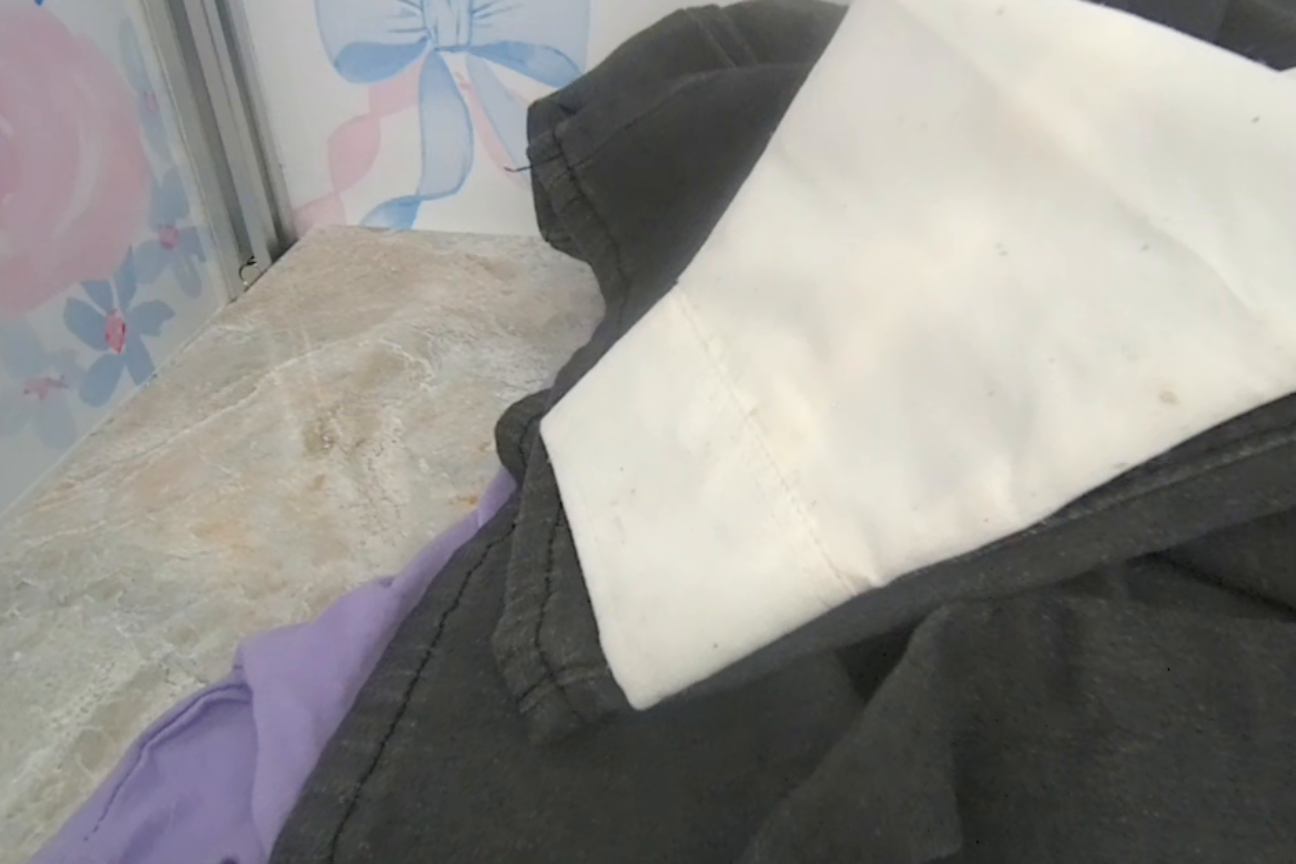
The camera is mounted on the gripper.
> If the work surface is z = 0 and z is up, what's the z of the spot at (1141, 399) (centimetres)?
Measured up from the work surface, the spot at (1141, 399) is at 10.8 cm.
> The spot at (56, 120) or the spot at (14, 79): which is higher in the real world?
Of the spot at (56, 120) and the spot at (14, 79), the spot at (14, 79) is higher.
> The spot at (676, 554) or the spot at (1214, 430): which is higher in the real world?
Of the spot at (676, 554) and the spot at (1214, 430), the spot at (1214, 430) is higher.
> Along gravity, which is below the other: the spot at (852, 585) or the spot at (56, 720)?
The one that's lower is the spot at (56, 720).
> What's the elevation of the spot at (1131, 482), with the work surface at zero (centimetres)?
The spot at (1131, 482) is 9.7 cm above the work surface.
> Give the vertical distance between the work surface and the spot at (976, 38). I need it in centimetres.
Measured up from the work surface, the spot at (976, 38) is at 15.1 cm.
